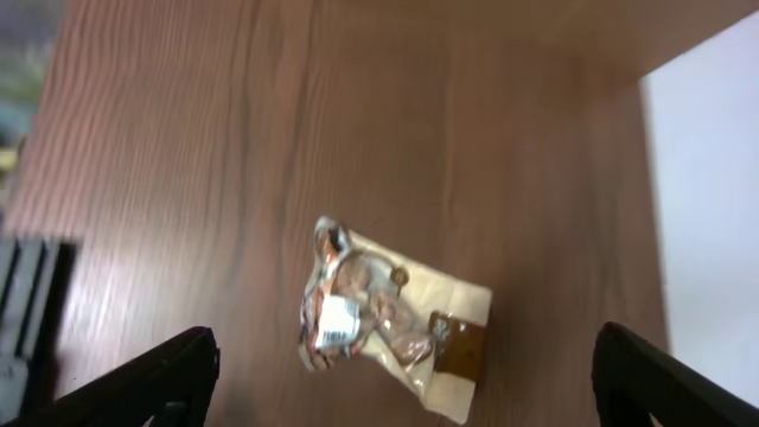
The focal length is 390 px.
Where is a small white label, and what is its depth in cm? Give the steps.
Position in the image: (340, 318)
Opposite edges: (335, 346), (343, 298)
Size in the image = sqrt((343 - 335)**2 + (346 - 298)**2) = 49 px
Physical size ~ 4.6 cm
Depth = focal length * physical size / size in the image = 390 * 4.6 / 49 = 36.6 cm
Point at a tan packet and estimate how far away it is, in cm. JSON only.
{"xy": [388, 310], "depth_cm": 41.0}
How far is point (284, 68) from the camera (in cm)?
46.3
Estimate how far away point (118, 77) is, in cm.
41.1
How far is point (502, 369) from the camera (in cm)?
46.2
